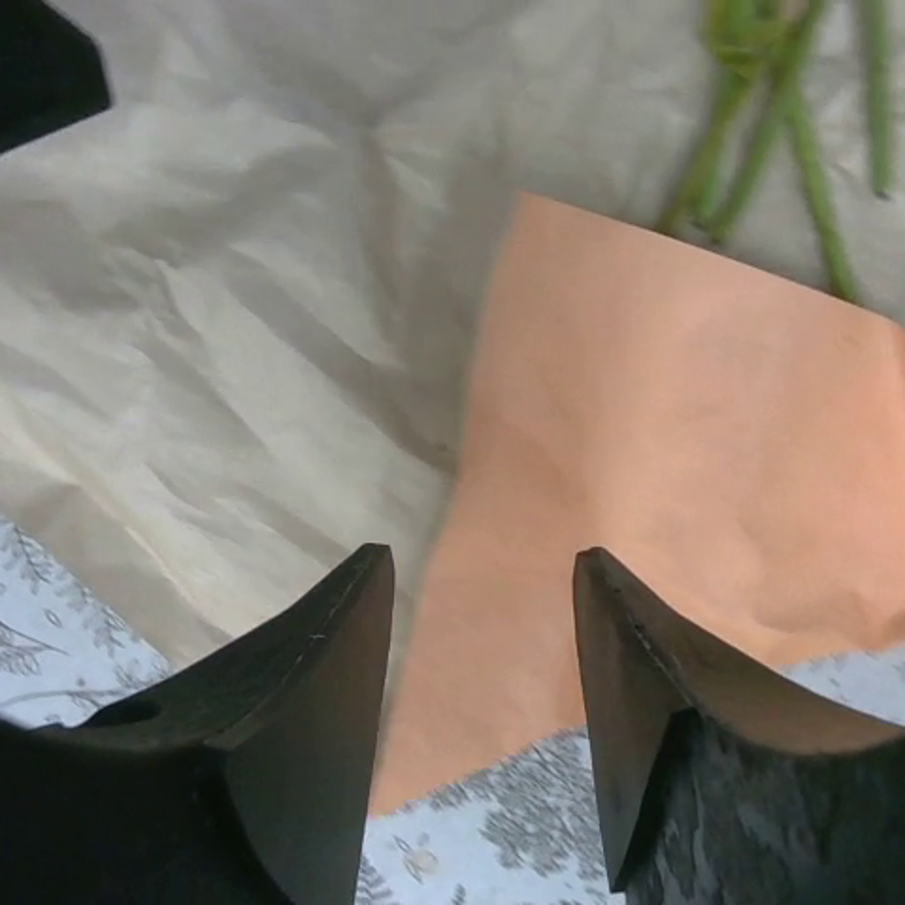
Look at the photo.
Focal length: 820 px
Query: For a person standing where the camera is and facing the same way, which hand, right or left, is nearer to the paper at (726,432)?
Result: right
Query: To look directly at the paper at (726,432), should a person sharing the camera's viewpoint turn left or right?
Result: right
